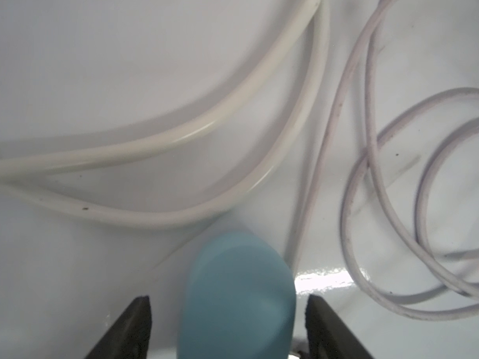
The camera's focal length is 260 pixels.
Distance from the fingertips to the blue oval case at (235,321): 17 millimeters.
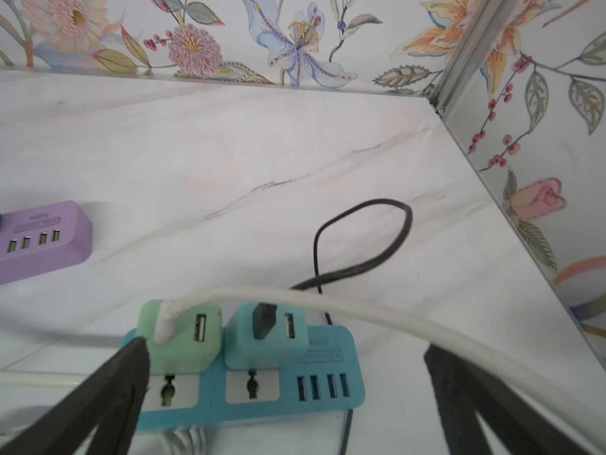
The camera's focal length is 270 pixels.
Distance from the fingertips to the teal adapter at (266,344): 55 millimeters.
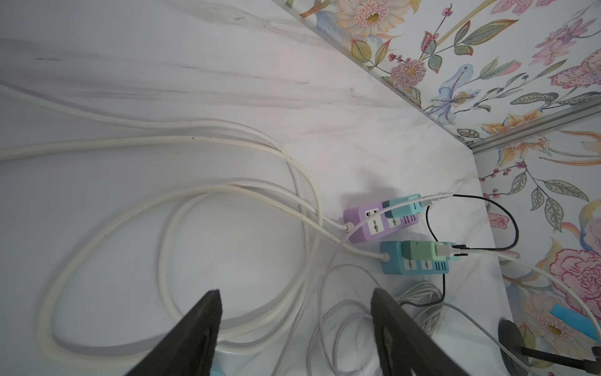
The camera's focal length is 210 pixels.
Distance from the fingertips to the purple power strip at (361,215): 230 millimeters.
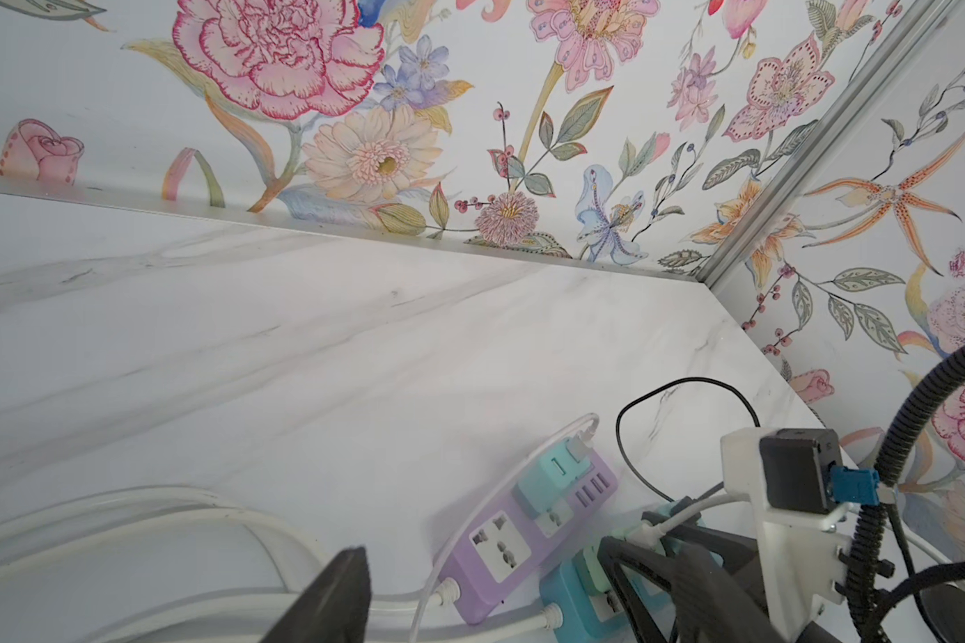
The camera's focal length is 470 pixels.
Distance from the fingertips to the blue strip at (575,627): 244 millimeters.
